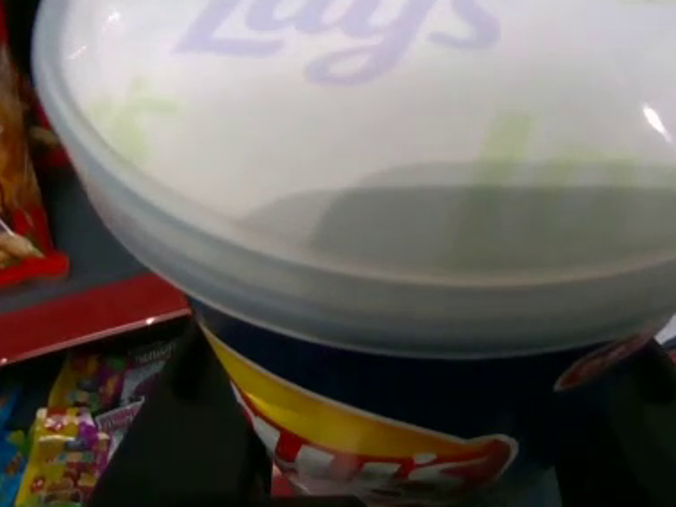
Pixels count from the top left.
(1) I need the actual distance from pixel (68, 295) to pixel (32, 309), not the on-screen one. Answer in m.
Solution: 0.029 m
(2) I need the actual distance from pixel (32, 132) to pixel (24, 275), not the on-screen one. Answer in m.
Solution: 0.168 m
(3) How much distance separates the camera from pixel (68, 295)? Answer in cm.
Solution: 43.9 cm
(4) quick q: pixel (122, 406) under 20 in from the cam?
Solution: nope
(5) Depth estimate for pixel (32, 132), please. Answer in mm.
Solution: 548 mm
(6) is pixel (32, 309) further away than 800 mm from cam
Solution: nope
